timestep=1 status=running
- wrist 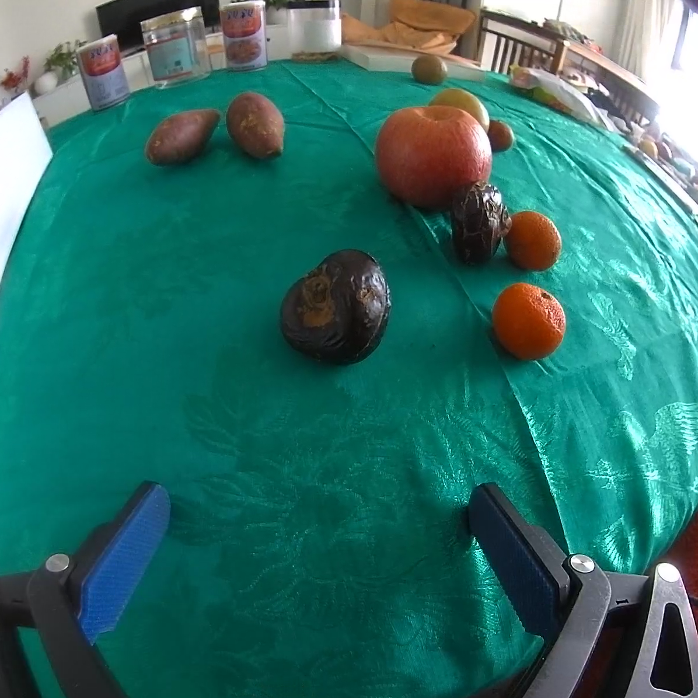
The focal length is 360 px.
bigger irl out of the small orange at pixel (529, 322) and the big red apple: the big red apple
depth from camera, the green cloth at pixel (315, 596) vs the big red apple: closer
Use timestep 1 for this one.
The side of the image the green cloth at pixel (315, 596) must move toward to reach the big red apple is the right.
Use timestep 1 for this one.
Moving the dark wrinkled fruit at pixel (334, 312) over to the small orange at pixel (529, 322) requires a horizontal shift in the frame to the right.
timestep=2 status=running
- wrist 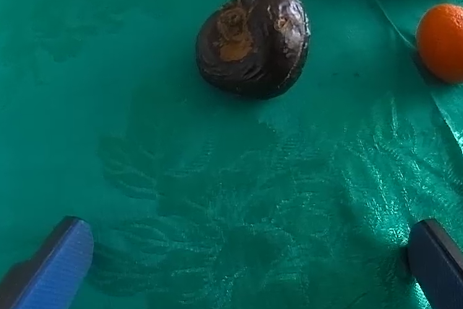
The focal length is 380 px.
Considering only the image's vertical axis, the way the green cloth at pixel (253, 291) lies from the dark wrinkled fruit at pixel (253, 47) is down.
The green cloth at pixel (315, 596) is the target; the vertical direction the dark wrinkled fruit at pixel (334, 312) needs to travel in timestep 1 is down.
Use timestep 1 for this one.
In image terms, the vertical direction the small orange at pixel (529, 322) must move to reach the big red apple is up.
